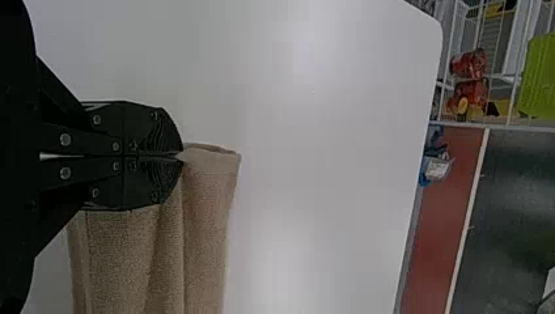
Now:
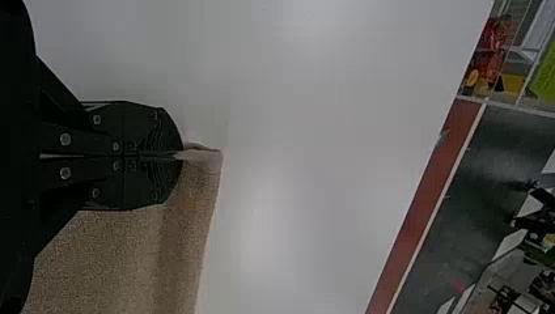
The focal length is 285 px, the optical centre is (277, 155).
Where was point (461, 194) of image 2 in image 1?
[486, 223]
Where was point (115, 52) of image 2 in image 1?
[161, 101]
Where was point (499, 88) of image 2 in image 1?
[494, 113]
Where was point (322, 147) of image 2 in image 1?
[317, 163]
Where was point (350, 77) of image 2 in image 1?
[331, 106]
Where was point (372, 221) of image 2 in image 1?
[376, 233]
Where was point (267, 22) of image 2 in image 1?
[261, 72]
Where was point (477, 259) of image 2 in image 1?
[524, 298]
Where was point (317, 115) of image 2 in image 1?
[308, 138]
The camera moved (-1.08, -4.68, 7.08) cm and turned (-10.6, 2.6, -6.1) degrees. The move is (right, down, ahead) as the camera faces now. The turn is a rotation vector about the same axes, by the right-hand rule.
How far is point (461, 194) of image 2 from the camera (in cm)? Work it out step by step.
In image 1: (486, 223)
Lens distortion: small
Without the rotation = (486, 223) rotated by (10.6, -2.6, 6.1) degrees = (455, 188)
Parallax in x = 455 − 461 = -6 px, too small to triangulate
Estimated depth ≈ 304.8 cm
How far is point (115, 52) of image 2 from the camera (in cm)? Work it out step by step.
In image 1: (161, 101)
Lens distortion: small
Without the rotation = (161, 101) rotated by (10.6, -2.6, 6.1) degrees = (148, 28)
Parallax in x = 148 − 115 = 33 px
Pixels from centre = 148 − 277 = -129 px
Depth = (focal length × move right − pixels from centre × move ahead) / parallax = (285 × (-1.08) − (-129) × 7.08) / 33 = (-307.8 − (-913.32)) / 33 = 605.52 / 33 = 18.3 cm
